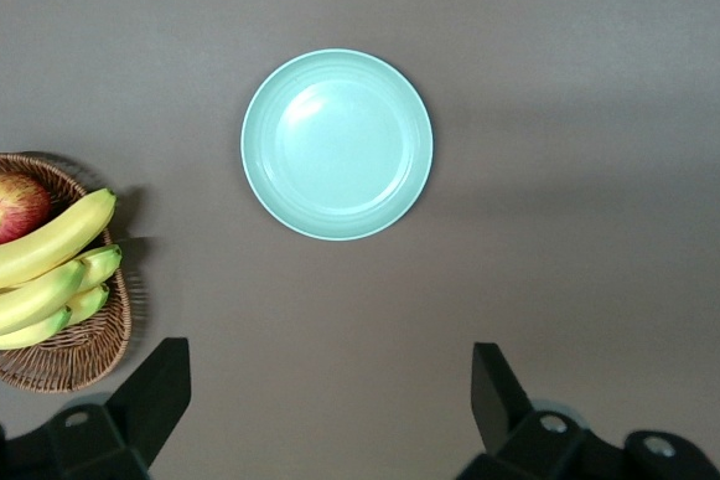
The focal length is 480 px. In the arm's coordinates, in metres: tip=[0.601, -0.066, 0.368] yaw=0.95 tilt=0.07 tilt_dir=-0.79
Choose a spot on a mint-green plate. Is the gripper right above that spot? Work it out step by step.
Mint-green plate: at (337, 132)
Where the gripper would land: (356, 192)
Error right in the image ≈ -0.019 m
Error up in the image ≈ 0.065 m
Image right, in the arm's axes = (cos(yaw), sin(yaw)) = (cos(0.95), sin(0.95)) = (0.582, 0.813)
Image up, in the arm's axes = (-sin(yaw), cos(yaw)) = (-0.813, 0.582)
Move = error right * image right + error up * image up = -0.019 * (0.582, 0.813) + 0.065 * (-0.813, 0.582) = (-0.064, 0.022) m
New position = tip + move = (0.601, -0.066) + (-0.064, 0.022) = (0.537, -0.044) m
Length of the move = sqrt((-0.064)^2 + 0.022^2) = 0.068 m
Lined up (within 0.02 m)? 0.068 >= 0.02, so no
